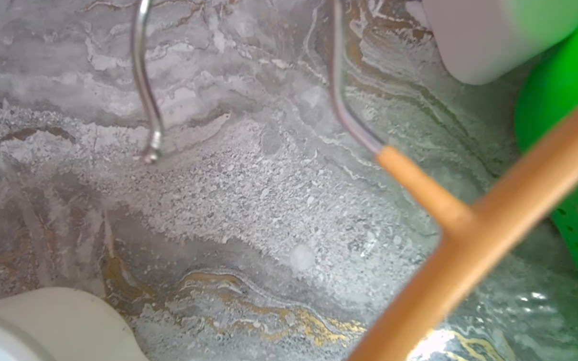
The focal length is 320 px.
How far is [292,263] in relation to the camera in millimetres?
157

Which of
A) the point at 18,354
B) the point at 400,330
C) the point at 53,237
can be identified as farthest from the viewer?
the point at 53,237

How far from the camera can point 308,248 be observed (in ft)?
0.516

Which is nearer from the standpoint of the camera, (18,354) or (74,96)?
(18,354)

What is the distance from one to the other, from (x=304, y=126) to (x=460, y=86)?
75mm

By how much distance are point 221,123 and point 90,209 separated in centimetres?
7.8

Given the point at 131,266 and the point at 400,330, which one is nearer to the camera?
the point at 400,330

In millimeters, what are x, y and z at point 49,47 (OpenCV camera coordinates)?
(-121, -62, 157)

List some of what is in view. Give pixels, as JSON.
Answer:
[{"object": "orange hanger", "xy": [458, 254]}]

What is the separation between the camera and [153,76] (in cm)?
15.8

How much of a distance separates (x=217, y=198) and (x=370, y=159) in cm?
7.7

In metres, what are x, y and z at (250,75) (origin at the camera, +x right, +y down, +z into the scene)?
(-0.019, -0.048, 0.159)

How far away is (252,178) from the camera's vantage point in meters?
0.158

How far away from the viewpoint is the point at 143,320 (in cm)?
15.5

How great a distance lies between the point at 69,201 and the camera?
0.510 feet

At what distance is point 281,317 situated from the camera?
15.6cm

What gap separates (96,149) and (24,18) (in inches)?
2.83

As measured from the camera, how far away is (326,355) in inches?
6.14
